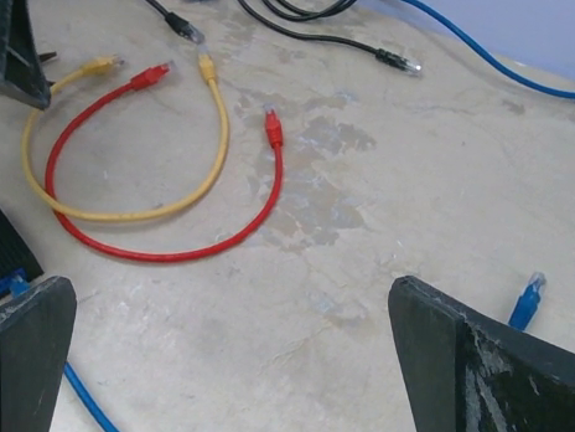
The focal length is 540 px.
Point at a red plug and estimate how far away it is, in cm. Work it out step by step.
Location: (149, 77)
Endpoints: (130, 86), (173, 65)
Size in pixels = sqrt((173 - 130)^2 + (86 - 65)^2) = 48 px
Actual size ≈ 4.2 cm
Depth = focal length * actual size / size in pixels = 540 * 4.2 / 48 = 47.2 cm
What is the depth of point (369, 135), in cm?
46.8
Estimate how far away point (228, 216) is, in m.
0.413
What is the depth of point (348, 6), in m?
0.541
